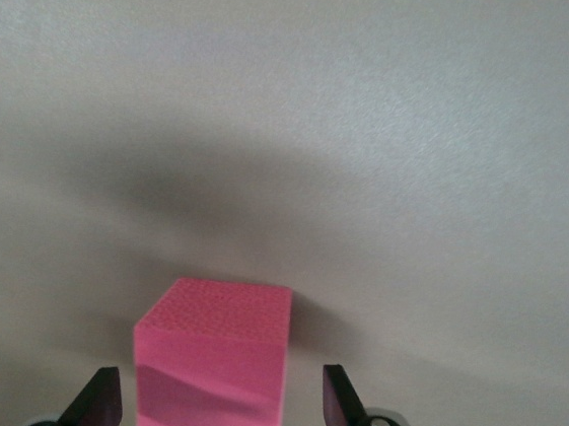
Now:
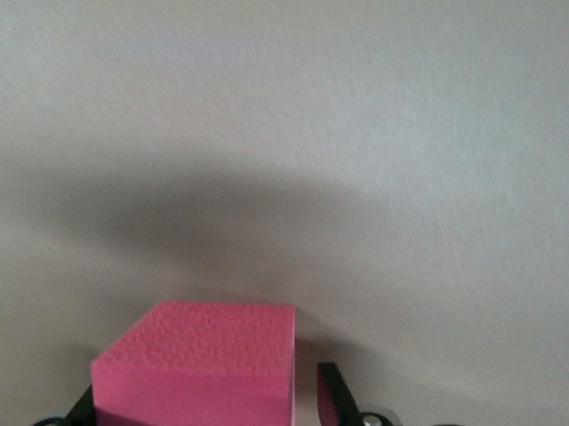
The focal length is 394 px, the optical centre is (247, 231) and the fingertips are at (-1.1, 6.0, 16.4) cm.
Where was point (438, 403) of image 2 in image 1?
[430, 379]
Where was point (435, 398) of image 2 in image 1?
[427, 373]
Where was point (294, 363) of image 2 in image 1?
[290, 335]
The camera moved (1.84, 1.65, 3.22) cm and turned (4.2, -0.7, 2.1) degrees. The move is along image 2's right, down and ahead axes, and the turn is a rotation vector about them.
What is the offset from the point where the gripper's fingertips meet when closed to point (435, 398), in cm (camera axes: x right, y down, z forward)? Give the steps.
Same point in image 1: (427, 373)
Lens distortion: small
With the camera's turn undone = (427, 373) rotated by (-4.2, 0.7, -2.1) degrees = (444, 400)
Shift in x = 444 - 435 = 9 px, too small to triangulate
Depth ≈ 15.9 cm
Right of the camera = (x - centre x) * depth / focal length = (435 - 247) * 15.9 / 394 = 7.6 cm
Down from the camera = (y - centre y) * depth / focal length = (398 - 231) * 15.9 / 394 = 6.7 cm
Offset = (right, down, depth) - fingertips = (7.6, 6.7, 15.9) - (-1.1, 6.0, 16.4) = (8.7, 0.7, -0.5) cm
Between the fingers? no
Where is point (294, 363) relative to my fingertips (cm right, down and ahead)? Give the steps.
Same point in image 1: (290, 335)
Lens distortion: small
With the camera's turn undone = (290, 335) rotated by (-4.2, 0.7, -2.1) degrees = (300, 365)
Shift in x = 300 - 294 = 6 px, too small to triangulate
Depth ≈ 14.8 cm
Right of the camera = (x - centre x) * depth / focal length = (294 - 247) * 14.8 / 394 = 1.8 cm
Down from the camera = (y - centre y) * depth / focal length = (363 - 231) * 14.8 / 394 = 5.0 cm
Offset = (right, down, depth) - fingertips = (1.8, 5.0, 14.8) - (-1.1, 6.0, 16.4) = (2.9, -1.0, -1.6) cm
Between the fingers? maybe
